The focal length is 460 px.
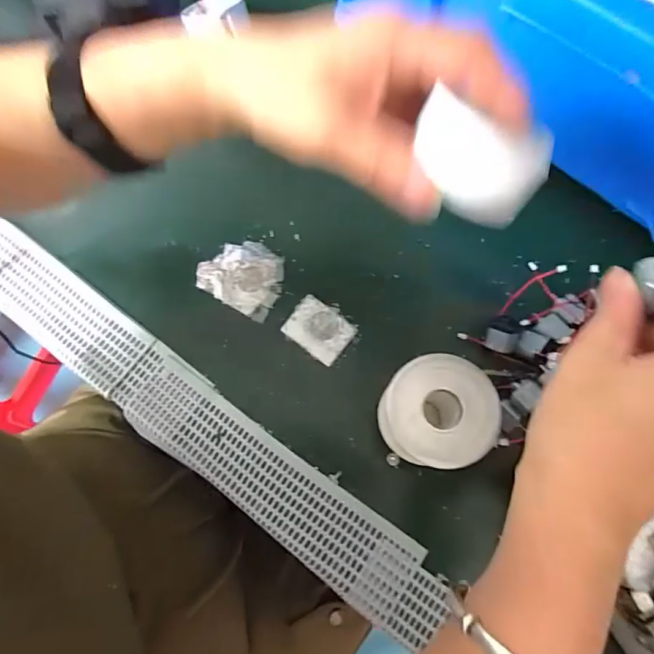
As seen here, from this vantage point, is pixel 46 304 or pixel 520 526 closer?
pixel 520 526

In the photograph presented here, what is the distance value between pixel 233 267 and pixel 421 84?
211mm

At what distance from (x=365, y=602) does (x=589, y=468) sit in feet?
0.61

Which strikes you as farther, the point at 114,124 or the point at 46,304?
the point at 46,304

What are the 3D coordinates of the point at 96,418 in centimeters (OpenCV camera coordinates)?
(-21.8, 8.7, 43.2)

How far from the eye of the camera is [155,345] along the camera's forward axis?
346mm

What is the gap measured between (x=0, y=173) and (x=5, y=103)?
0.04m

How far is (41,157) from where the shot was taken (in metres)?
0.25

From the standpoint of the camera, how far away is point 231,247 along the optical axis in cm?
36.2

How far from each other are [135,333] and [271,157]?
17.6 cm

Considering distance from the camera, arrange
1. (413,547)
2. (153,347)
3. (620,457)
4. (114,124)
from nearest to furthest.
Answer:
(620,457)
(114,124)
(413,547)
(153,347)

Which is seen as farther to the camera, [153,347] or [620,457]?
[153,347]

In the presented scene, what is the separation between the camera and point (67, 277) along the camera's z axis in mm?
360

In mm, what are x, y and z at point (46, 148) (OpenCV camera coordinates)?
(-148, -94, 242)

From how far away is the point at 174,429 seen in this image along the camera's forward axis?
0.33 metres

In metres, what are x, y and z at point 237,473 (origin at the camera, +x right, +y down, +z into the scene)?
(-0.062, 0.102, 0.318)

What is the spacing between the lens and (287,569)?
42.2cm

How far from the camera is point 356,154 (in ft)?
0.62

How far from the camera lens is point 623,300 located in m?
0.20

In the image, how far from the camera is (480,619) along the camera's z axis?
0.18 metres

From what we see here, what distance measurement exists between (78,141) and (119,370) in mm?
166

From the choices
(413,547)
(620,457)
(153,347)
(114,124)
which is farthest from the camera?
(153,347)

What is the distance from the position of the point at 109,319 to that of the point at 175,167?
0.444 ft
